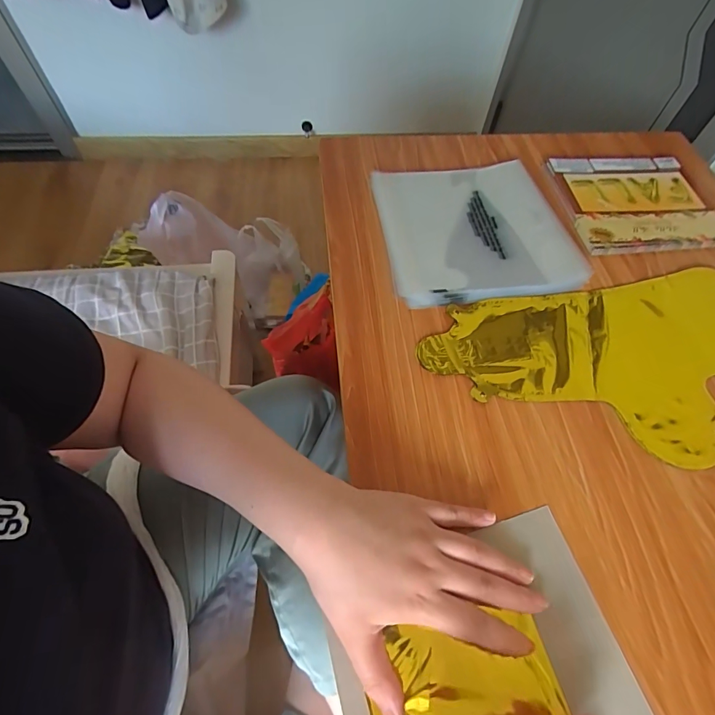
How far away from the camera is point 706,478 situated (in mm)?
333

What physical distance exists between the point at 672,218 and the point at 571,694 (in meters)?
0.509

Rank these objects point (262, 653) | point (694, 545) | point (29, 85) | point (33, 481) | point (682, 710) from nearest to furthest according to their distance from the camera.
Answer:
1. point (33, 481)
2. point (682, 710)
3. point (694, 545)
4. point (262, 653)
5. point (29, 85)

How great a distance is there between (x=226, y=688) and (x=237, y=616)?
0.092 meters

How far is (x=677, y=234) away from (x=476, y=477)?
0.398m

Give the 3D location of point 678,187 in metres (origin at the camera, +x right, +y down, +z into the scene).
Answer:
(0.412, -0.218, 0.502)

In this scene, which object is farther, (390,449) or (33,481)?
(390,449)

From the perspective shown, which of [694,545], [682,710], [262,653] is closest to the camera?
[682,710]

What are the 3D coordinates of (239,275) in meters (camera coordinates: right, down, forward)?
(-0.342, -0.239, 1.170)

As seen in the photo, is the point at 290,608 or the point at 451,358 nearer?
the point at 451,358

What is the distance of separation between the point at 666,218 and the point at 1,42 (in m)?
1.929

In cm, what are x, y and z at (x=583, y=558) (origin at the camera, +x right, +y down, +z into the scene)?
(17.4, 15.4, 30.6)

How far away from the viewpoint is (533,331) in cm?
39.4

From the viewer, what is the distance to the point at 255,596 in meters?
0.578

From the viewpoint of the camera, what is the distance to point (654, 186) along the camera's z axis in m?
0.503

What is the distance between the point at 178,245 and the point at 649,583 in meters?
1.235

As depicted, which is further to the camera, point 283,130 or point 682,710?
point 283,130

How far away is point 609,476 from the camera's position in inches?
13.27

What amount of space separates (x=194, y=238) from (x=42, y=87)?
0.931 m

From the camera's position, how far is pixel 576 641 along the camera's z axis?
280mm

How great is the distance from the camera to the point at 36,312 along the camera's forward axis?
11.50 inches

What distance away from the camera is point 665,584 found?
299 millimetres

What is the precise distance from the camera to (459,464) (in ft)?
1.101
